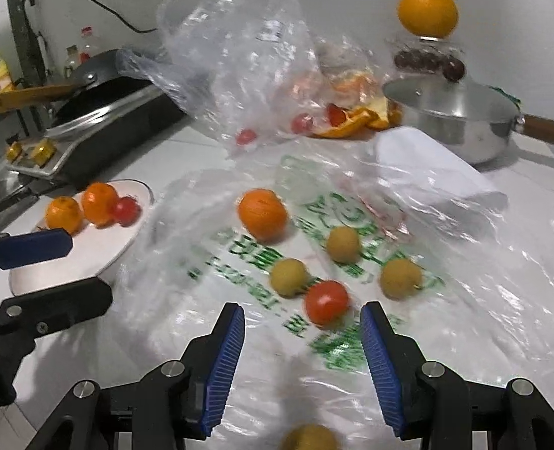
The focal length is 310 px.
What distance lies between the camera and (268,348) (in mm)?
177

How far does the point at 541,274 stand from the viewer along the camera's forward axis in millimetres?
169

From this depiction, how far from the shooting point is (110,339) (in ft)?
0.64

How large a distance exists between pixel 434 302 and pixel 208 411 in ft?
0.52

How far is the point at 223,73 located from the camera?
1.183ft

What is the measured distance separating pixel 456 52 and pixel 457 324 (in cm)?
41.7

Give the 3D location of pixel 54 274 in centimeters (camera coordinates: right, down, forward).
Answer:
(-22.5, 4.8, 25.3)

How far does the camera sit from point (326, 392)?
5.74 inches

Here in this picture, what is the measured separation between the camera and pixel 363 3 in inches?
18.33

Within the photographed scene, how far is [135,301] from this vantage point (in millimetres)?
196

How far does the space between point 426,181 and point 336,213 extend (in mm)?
93

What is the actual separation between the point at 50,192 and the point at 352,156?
1.646ft

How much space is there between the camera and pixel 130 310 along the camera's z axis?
192mm

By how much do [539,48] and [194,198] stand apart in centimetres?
64.7

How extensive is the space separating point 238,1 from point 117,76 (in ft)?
1.05

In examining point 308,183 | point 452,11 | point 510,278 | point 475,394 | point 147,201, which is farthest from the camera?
point 452,11

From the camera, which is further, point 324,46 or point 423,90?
point 324,46

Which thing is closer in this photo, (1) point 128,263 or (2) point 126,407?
(2) point 126,407

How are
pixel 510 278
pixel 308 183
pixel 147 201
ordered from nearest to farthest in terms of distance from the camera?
pixel 510 278, pixel 308 183, pixel 147 201

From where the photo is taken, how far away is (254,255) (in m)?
0.24

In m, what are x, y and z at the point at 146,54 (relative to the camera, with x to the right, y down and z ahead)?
(-0.246, -0.312, 0.480)

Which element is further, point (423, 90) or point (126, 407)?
point (423, 90)

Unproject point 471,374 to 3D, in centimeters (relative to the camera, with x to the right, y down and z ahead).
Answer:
(10.4, 8.2, 13.1)
